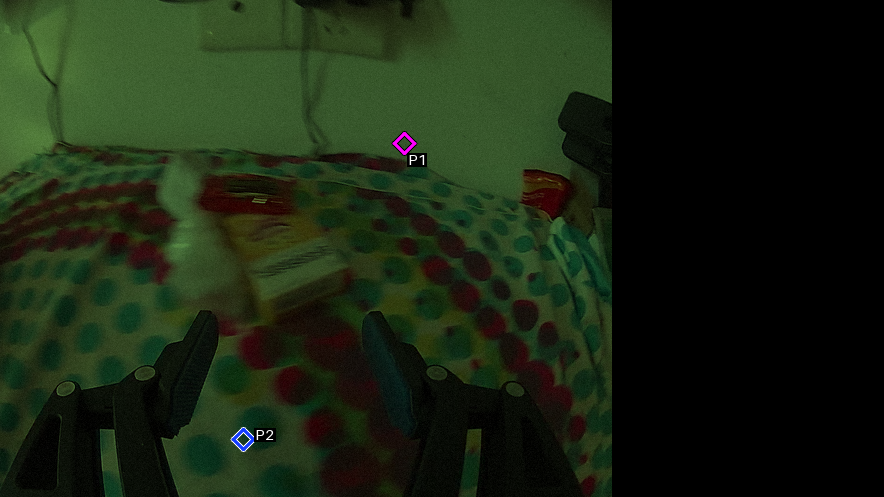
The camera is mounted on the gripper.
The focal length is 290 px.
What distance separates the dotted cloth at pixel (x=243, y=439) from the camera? 4.8 inches
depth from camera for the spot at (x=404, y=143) 10.4 inches
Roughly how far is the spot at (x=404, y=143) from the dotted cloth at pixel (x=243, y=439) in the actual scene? 11.0 inches
